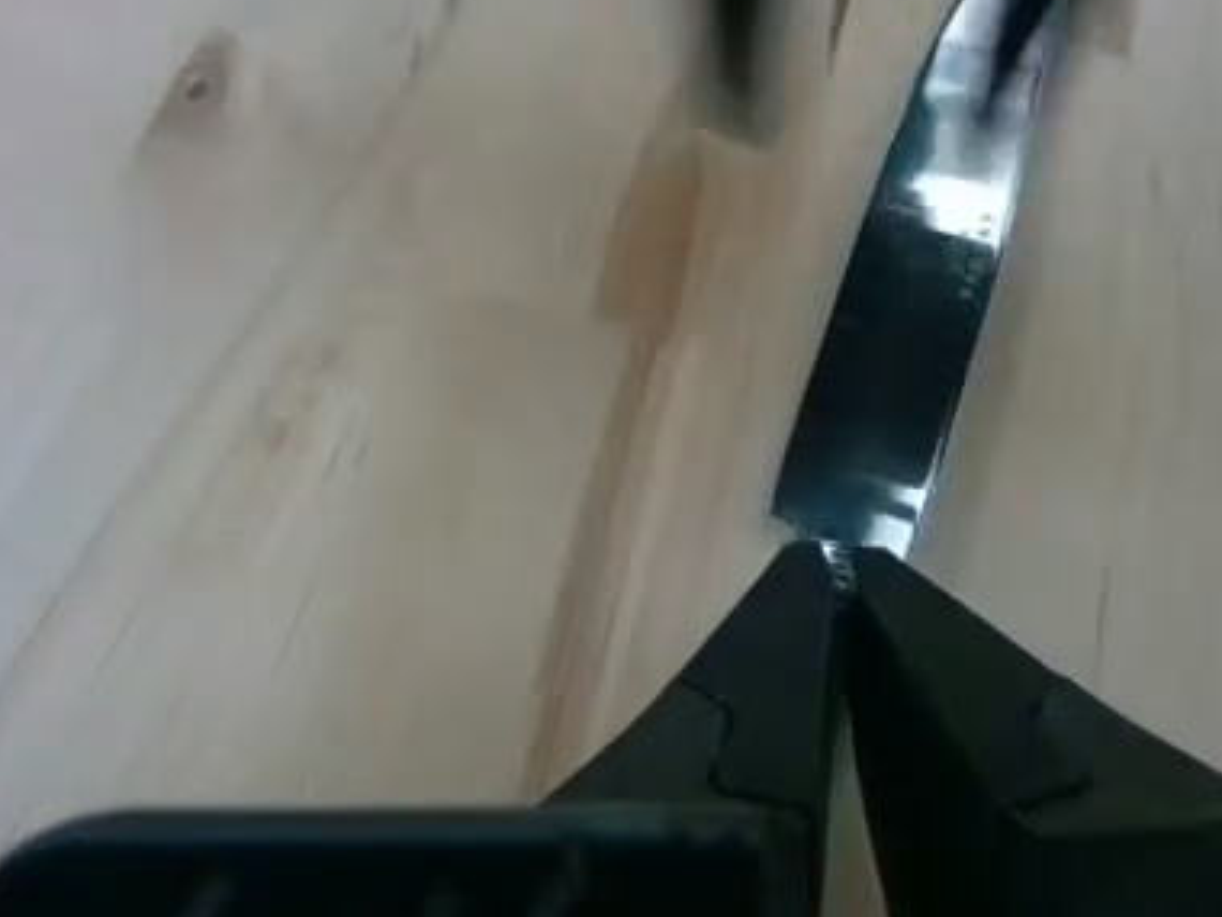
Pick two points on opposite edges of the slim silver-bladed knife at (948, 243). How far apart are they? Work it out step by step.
Actual size ≈ 1.9 cm
Edges: (866, 216), (1001, 261)
Apparent size = √((1001 - 866)² + (261 - 216)²) = 142 px
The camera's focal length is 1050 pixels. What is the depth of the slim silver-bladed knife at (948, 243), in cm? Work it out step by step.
Depth = focal length · actual size / apparent size = 1050 · 1.9 / 142 = 14.0 cm
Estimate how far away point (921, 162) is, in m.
0.14
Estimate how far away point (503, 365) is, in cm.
12.9
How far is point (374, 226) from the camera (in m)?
0.14
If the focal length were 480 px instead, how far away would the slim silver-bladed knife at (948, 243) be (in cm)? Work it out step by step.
Depth = focal length · actual size / apparent size = 480 · 1.9 / 142 = 6.4 cm
